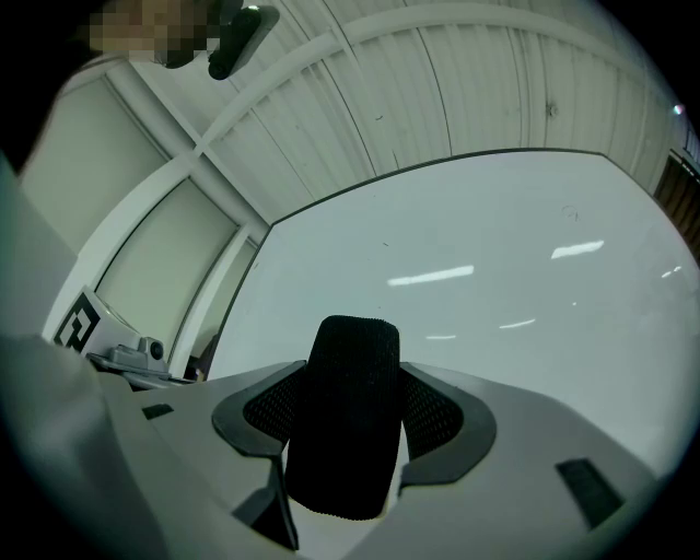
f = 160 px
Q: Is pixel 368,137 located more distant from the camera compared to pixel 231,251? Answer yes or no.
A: No.
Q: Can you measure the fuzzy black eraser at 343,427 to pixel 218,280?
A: About 147.6 centimetres.
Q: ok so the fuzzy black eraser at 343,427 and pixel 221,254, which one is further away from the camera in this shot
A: Pixel 221,254.
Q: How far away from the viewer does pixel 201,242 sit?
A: About 106.4 centimetres.
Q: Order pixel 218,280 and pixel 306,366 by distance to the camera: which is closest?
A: Pixel 306,366.
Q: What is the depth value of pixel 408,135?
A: About 97.6 centimetres.
